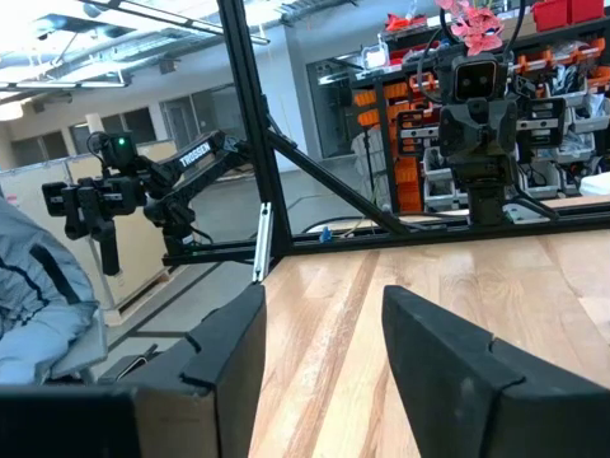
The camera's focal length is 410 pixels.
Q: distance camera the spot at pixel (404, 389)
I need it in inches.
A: 3.5
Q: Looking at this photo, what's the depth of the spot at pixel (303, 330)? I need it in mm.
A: 499
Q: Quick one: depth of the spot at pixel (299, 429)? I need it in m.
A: 0.341
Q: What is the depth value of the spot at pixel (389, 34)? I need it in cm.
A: 360.6
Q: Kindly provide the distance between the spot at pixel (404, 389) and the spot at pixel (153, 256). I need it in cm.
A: 328.7
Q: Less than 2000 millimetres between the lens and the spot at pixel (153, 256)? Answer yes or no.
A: No.
